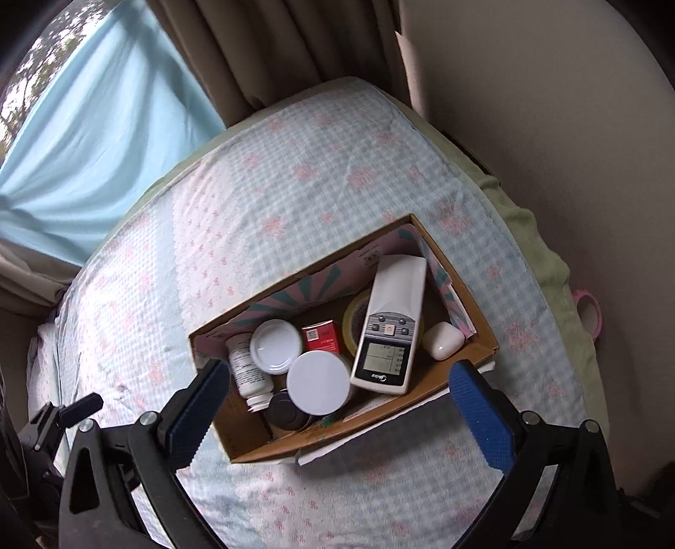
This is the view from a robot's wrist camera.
I need to know if the brown cardboard box at pixel 437,373 is closer than 40 centimeters to the camera.
Yes.
Need depth of the white earbud case at pixel 443,340 from the camera. (in centimetres) Reply in plain English.
I'd say 26.5 centimeters.
Camera-to-pixel 314,366 range (centimetres)? Reply in plain English.
The depth is 25.9 centimeters.
From this vantage point, how far off is the bed at pixel 295,177 (centimetres)? Reply in plain English.
Roughly 44.6 centimeters.
What's the range from the camera to the red packet at pixel 322,336 (centimetres)? Reply in plain English.
Estimated at 31.1 centimeters.
Tell me the distance from the viewpoint to the white remote at pixel 390,325. (in centimetres) Reply in plain English.
It's about 25.8 centimeters away.
For the log: distance between the white remote at pixel 390,325 and the red packet at pixel 322,336 (centimetres)? Reply in plain English.
About 9.3 centimeters, straight-line.
How far back from the lens is pixel 303,405 (centimetres)? Reply in plain English.
Its depth is about 24.9 centimeters.
